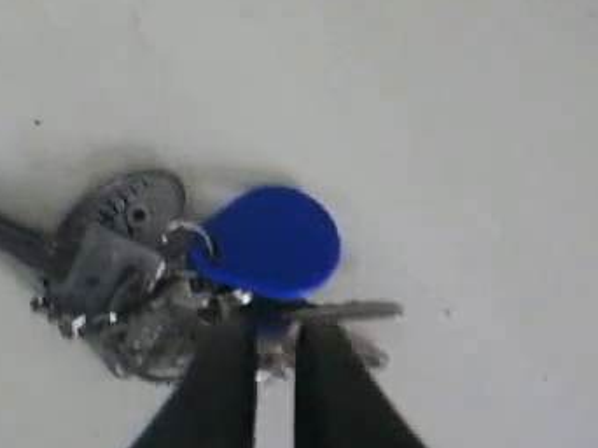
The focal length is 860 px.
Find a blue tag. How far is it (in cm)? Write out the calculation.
Pixel: (278, 245)
Edges: (207, 220), (337, 260)
Size in pixels = √((337 − 207)² + (260 − 220)²) = 136 px
Real size ≈ 3.5 cm
Depth = focal length × real size / size in pixels = 860 × 3.5 / 136 = 22.1 cm
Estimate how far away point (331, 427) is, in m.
0.09
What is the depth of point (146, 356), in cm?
20.9
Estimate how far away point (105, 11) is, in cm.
21.3
